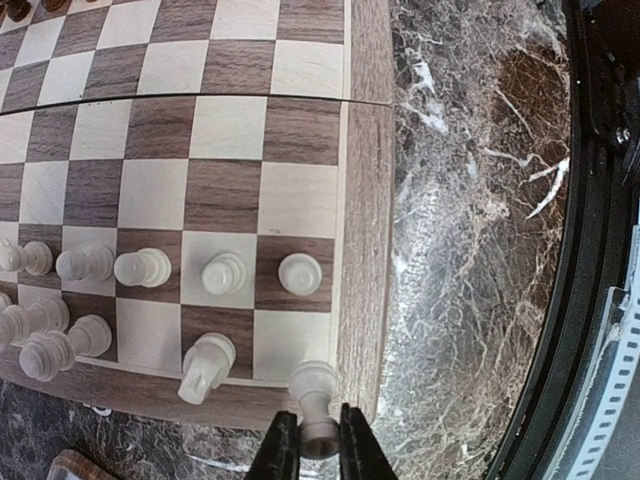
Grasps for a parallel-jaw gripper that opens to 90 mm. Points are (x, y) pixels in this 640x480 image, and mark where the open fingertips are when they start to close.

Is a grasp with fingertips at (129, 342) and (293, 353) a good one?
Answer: Yes

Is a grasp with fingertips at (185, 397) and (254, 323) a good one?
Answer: Yes

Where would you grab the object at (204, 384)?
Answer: [[170, 325], [250, 381]]

